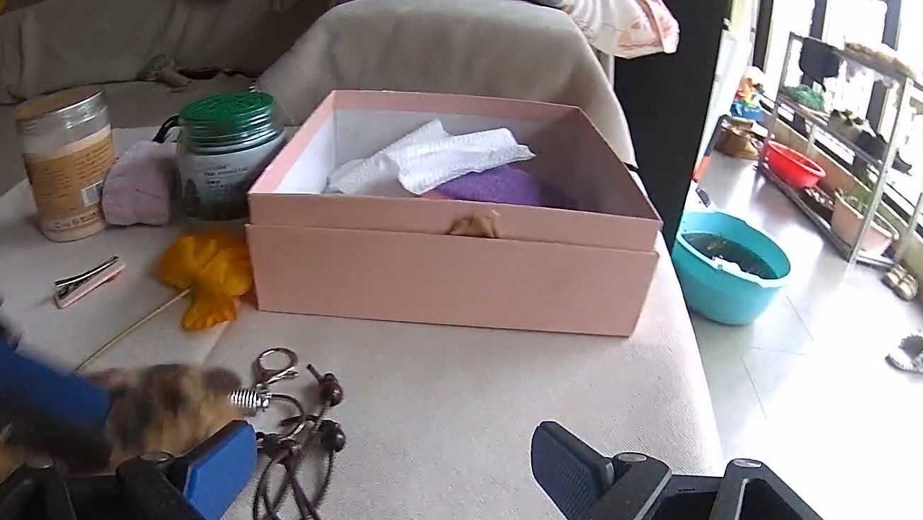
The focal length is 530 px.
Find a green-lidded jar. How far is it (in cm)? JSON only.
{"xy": [229, 138], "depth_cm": 30.1}
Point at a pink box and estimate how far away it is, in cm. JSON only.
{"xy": [574, 271], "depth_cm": 23.9}
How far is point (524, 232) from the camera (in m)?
0.233
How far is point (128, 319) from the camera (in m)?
0.268
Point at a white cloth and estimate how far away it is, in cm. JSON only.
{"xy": [429, 157], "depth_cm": 33.5}
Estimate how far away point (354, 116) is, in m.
0.398
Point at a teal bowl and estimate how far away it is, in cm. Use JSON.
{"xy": [723, 294], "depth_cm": 107.7}
